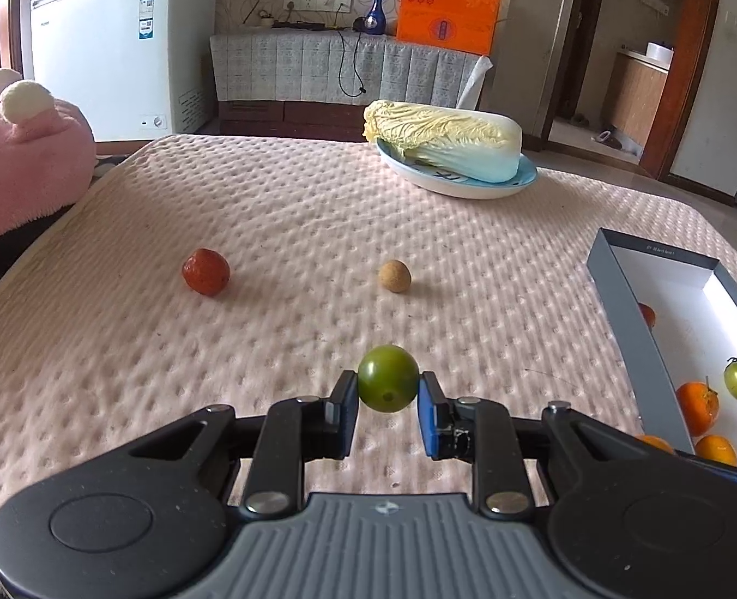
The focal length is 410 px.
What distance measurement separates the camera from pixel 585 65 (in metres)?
2.62

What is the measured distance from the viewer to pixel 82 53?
46.64 inches

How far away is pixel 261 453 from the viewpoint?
0.252ft

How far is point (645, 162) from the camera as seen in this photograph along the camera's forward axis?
86.52 inches

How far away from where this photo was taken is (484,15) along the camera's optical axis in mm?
1290

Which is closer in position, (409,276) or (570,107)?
(409,276)

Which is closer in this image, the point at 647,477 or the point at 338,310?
the point at 647,477

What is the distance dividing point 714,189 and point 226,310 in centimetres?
326.5

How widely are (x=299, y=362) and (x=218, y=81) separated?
69.57 inches

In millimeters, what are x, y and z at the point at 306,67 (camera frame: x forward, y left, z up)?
(1510, 272, 973)

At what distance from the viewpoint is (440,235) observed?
372mm

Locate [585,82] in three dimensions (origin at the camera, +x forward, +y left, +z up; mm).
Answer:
(2734, -1819, 1838)

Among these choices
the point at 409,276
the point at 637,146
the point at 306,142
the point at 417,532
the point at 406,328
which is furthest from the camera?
the point at 637,146

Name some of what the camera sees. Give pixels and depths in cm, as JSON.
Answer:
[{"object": "red fruit", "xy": [206, 272], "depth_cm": 26.8}, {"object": "green fruit", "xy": [388, 378], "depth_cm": 14.3}, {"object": "pink cover", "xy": [281, 228], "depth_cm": 35.7}, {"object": "cabbage", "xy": [445, 138], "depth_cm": 43.1}]

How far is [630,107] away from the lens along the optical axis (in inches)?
97.14

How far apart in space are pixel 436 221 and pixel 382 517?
35.7 cm

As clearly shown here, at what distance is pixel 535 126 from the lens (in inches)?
77.59

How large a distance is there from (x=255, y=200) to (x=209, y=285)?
5.76 inches
